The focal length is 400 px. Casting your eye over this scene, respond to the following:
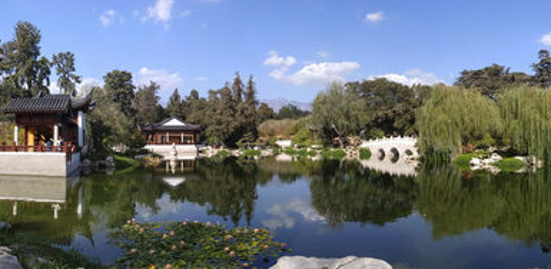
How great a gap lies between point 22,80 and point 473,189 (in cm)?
3329

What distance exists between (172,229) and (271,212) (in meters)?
3.11

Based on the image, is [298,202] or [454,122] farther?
[454,122]

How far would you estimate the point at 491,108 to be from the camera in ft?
75.0

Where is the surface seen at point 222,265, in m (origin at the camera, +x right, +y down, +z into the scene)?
(-0.83, 2.05, 6.40)

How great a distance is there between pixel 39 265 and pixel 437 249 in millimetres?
6421

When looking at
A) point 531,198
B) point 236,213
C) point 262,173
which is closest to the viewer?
point 236,213

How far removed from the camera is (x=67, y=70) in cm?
3890

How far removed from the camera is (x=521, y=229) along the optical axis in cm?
900

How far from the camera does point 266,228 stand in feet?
29.8

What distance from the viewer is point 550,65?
4342cm

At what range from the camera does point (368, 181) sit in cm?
1732

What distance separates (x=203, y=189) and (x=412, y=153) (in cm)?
1865

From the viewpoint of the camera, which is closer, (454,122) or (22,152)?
(22,152)

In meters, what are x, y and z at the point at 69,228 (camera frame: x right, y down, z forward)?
(-4.44, 2.01, 8.73)

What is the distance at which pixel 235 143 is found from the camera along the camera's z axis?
37.4 m

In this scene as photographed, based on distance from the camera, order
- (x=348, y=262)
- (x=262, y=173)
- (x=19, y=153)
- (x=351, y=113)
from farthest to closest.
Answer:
(x=351, y=113) → (x=262, y=173) → (x=19, y=153) → (x=348, y=262)

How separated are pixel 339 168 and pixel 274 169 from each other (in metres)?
3.79

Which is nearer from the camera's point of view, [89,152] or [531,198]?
[531,198]

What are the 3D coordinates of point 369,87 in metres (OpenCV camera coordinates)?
(9.41, -4.66, 40.40)

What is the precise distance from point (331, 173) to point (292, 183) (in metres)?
4.08

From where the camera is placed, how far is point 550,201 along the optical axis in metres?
12.0

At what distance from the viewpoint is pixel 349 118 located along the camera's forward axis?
35568 mm
